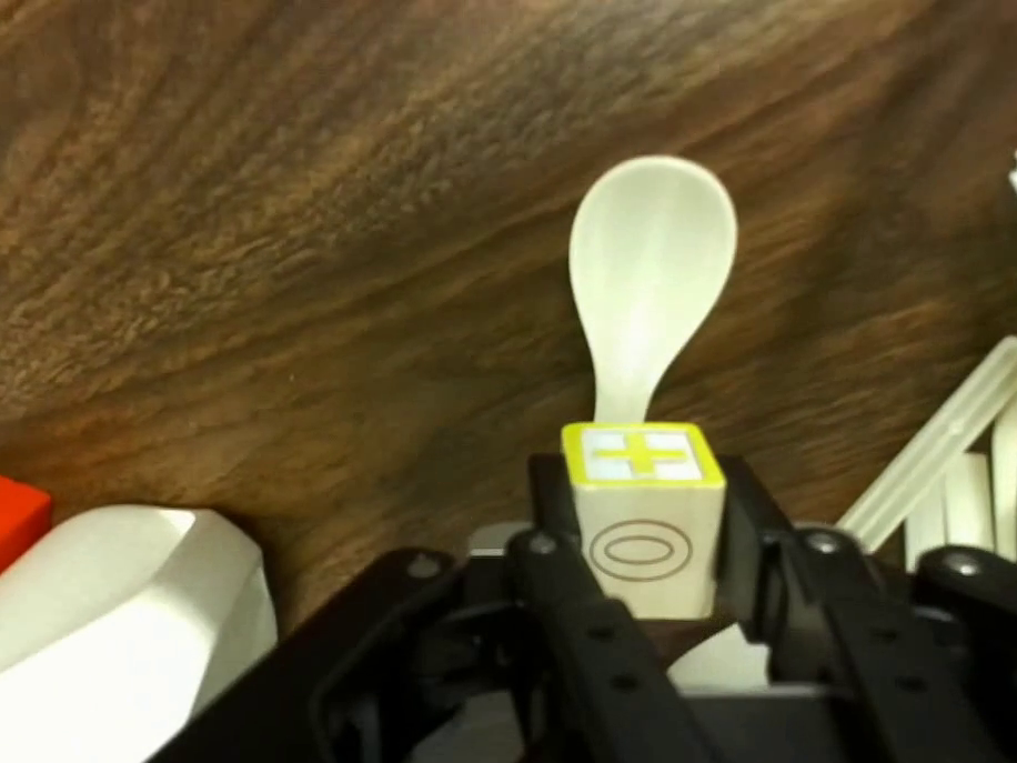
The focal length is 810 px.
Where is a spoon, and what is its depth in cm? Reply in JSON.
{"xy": [653, 226], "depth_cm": 18.3}
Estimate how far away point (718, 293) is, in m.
0.194
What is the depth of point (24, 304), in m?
0.221
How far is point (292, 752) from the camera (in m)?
0.086
